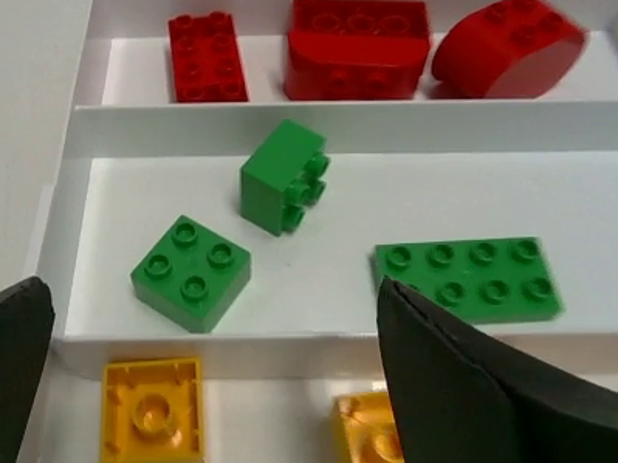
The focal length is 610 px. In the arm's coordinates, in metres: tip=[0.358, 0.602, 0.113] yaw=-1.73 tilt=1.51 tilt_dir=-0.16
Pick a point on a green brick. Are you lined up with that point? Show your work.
Green brick: at (491, 281)
Where the gripper would land if lowered vertically: (219, 404)
Offset right in the picture ≈ 0.098 m
Offset up in the picture ≈ 0.039 m
Picture right, in the arm's axes = (cos(yaw), sin(yaw)) = (cos(-1.73), sin(-1.73)) = (-0.159, -0.987)
Picture up, in the arm's axes = (-sin(yaw), cos(yaw)) = (0.987, -0.159)
Move = offset right · picture right + offset up · picture up = 0.098 · (-0.159, -0.987) + 0.039 · (0.987, -0.159) = (0.023, -0.103) m
Target = tip + move = (0.358, 0.602) + (0.023, -0.103) = (0.381, 0.499) m
Length of the move = √(0.023² + (-0.103)²) = 0.106 m
Lined up (within 0.02 m)? 0.106 ≥ 0.02, so no
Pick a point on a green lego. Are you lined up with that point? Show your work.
Green lego: at (192, 276)
Where the gripper would land if lowered vertically: (219, 404)
Offset right in the picture ≈ -0.009 m
Offset up in the picture ≈ 0.037 m
Picture right, in the arm's axes = (cos(yaw), sin(yaw)) = (cos(-1.73), sin(-1.73)) = (-0.159, -0.987)
Picture up, in the arm's axes = (-sin(yaw), cos(yaw)) = (0.987, -0.159)
Move = offset right · picture right + offset up · picture up = -0.009 · (-0.159, -0.987) + 0.037 · (0.987, -0.159) = (0.038, 0.003) m
Target = tip + move = (0.358, 0.602) + (0.038, 0.003) = (0.396, 0.605) m
Length of the move = √(0.038² + 0.003²) = 0.038 m
Lined up (within 0.02 m)? 0.038 ≥ 0.02, so no
